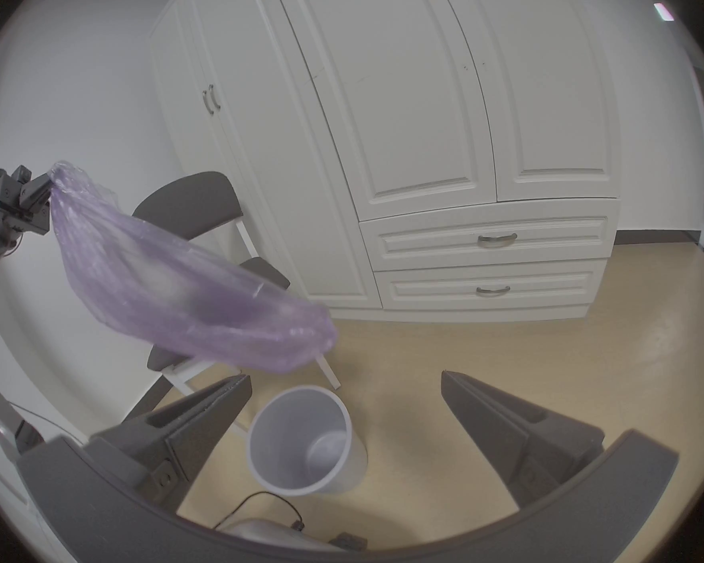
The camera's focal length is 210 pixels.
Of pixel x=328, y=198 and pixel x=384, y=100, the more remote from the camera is pixel x=328, y=198.
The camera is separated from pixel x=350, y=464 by 30.5 centimetres.
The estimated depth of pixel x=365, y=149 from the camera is 49.0 centimetres.
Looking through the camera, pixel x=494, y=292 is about 58.9 centimetres away.
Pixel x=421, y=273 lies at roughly 66.0 centimetres from the camera.
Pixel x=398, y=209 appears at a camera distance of 56.4 centimetres.
